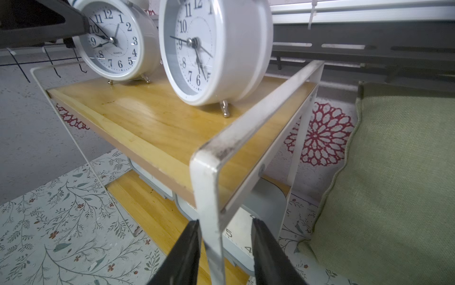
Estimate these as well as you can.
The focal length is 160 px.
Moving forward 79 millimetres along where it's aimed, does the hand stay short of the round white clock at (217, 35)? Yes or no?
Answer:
No
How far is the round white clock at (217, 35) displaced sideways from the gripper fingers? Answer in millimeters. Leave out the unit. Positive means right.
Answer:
-6
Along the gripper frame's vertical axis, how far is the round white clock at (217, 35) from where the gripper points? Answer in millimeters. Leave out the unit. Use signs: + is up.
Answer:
97
